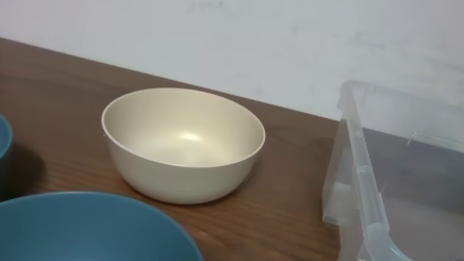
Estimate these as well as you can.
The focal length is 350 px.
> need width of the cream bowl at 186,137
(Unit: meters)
roughly 0.150 meters
